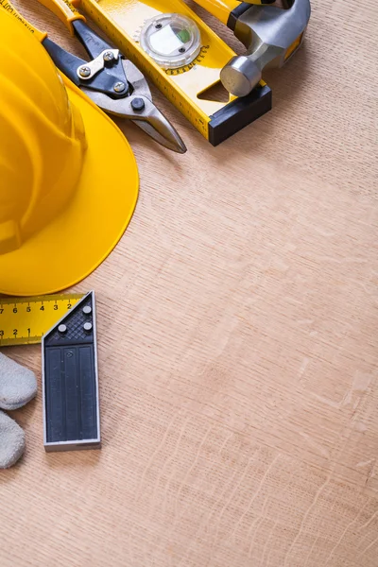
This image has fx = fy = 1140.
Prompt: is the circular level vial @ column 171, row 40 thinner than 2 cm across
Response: no

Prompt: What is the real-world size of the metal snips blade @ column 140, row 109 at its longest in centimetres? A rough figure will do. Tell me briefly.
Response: At its longest, the metal snips blade @ column 140, row 109 measures roughly 9 cm.

